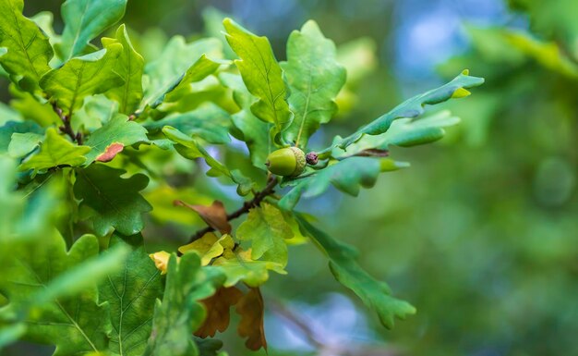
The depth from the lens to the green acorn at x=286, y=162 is 546 millimeters.
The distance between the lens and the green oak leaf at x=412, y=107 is 523 millimeters.
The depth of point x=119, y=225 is 542 millimeters.
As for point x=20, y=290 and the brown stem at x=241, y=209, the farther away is the brown stem at x=241, y=209.
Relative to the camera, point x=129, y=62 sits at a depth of 553 millimeters.
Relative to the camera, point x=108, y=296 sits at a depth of 524 millimeters.
